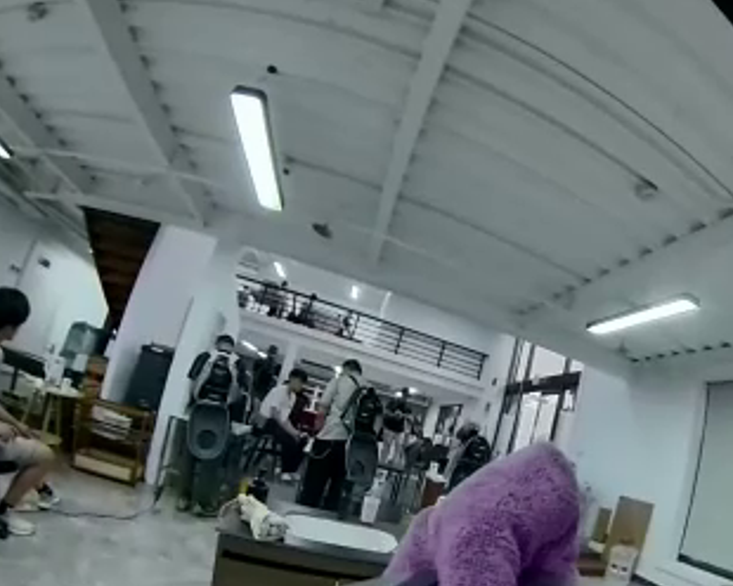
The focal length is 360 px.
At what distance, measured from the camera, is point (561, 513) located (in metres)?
0.076

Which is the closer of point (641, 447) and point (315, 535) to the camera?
point (315, 535)

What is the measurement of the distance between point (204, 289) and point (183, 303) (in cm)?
35.0

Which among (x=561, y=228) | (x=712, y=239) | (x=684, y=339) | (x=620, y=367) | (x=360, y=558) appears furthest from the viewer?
(x=620, y=367)

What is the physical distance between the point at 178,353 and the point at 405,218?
2587 mm

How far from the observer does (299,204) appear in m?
3.588

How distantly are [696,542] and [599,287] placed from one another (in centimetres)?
313.4

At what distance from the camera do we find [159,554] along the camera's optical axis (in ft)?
6.099

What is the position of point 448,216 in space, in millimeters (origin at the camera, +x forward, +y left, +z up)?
(2960, -641, 645)

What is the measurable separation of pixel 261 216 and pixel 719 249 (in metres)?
4.105

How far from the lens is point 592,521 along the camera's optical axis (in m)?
3.505

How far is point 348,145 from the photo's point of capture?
2.622 metres

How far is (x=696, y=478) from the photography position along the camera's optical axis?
8.325 ft

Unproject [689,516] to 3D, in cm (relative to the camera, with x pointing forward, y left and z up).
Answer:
(238.6, -355.5, -232.8)

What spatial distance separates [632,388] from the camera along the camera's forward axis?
3.914 meters

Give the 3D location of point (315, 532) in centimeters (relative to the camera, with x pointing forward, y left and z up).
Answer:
(111.9, 22.6, -83.7)

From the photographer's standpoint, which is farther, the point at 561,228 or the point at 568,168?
the point at 561,228

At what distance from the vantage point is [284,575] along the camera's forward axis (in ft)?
2.963

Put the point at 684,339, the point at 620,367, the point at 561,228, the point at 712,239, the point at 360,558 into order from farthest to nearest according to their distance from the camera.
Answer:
the point at 620,367 → the point at 684,339 → the point at 561,228 → the point at 712,239 → the point at 360,558

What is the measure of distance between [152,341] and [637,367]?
612.0 centimetres

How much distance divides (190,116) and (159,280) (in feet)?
6.482

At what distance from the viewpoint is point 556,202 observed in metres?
2.291

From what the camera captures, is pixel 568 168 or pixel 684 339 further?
pixel 684 339
